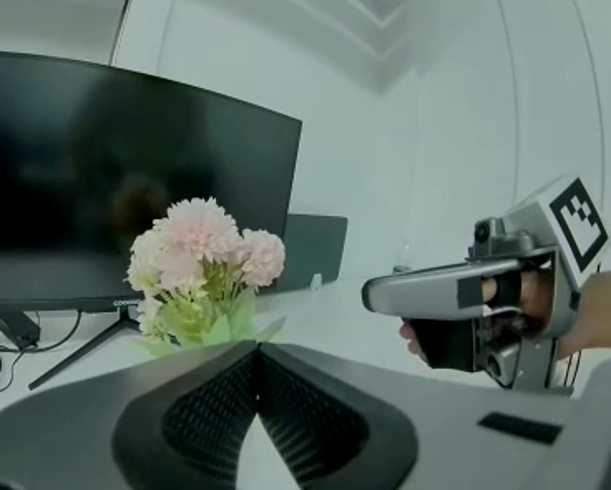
Find the real distance, not the image one, between the flowers @ column 203, row 268 and the point at column 136, row 223. Roughly is fine. ~22 cm
Estimate the camera's range to the flowers @ column 203, row 268. Roughly is fine. ~18 cm
how much deeper in the frame is the point at column 392, row 230 than the point at column 128, row 22
Roughly is fine. ~77 cm
